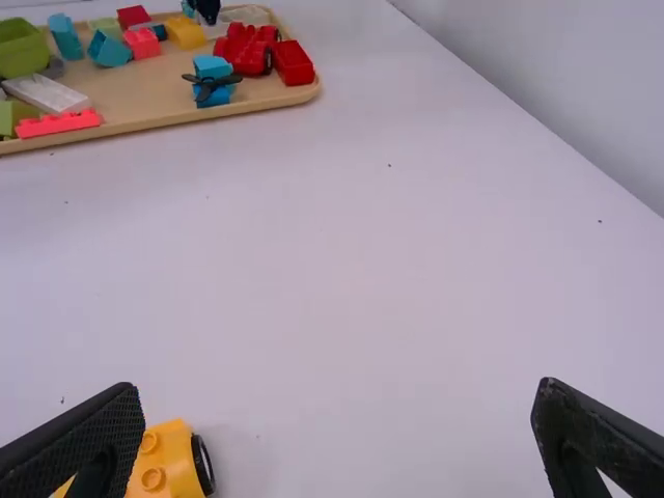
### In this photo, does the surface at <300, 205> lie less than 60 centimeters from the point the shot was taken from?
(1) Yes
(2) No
1

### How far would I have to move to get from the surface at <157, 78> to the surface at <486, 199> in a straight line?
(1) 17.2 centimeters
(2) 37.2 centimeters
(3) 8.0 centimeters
2

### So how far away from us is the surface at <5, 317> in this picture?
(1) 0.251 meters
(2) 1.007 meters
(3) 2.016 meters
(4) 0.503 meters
1

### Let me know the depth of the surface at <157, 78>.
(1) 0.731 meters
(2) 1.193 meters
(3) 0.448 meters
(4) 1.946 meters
3

